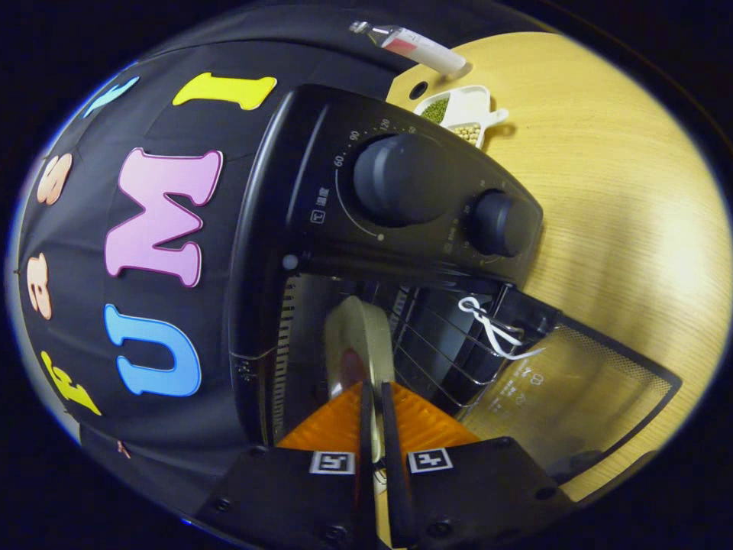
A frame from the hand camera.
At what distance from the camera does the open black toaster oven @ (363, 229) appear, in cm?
9 cm
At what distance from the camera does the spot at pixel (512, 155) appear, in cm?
19 cm
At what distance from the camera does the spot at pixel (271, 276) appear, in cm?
8 cm
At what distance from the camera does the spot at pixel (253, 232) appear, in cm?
7 cm
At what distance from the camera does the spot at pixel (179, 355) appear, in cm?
51 cm
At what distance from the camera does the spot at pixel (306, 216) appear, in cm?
8 cm
